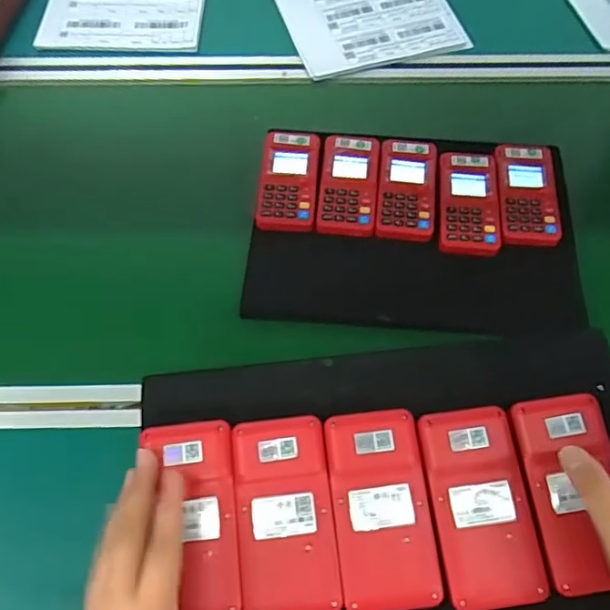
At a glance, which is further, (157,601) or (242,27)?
(242,27)

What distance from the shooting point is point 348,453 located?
1.249ft

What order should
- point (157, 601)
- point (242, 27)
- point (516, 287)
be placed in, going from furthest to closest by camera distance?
point (242, 27), point (516, 287), point (157, 601)

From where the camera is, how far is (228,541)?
1.197ft

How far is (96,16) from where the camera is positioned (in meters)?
0.74

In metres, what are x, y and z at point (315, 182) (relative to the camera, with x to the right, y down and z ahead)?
(0.011, -0.132, 0.614)

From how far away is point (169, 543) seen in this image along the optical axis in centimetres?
33.0

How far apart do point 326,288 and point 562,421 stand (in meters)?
0.30

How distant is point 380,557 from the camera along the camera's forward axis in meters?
0.36

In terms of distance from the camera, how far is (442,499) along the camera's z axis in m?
0.37

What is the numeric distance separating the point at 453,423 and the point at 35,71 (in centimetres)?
66.8

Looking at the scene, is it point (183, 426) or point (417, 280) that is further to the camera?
point (417, 280)

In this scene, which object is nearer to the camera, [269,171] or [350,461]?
[350,461]

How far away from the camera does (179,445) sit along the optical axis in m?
0.38

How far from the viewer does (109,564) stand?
330mm

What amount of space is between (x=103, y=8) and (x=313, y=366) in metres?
0.61

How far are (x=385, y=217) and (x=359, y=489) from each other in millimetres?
314

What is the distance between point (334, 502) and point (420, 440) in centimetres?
7.1

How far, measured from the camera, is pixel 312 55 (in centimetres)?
72.2

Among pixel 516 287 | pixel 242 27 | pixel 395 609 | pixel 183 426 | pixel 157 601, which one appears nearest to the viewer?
pixel 157 601

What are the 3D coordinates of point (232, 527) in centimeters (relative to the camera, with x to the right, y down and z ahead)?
(-4.7, 14.4, 36.8)

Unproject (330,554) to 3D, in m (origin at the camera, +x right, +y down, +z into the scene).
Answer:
(0.017, 0.159, 0.364)

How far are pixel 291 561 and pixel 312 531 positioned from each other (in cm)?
2.2
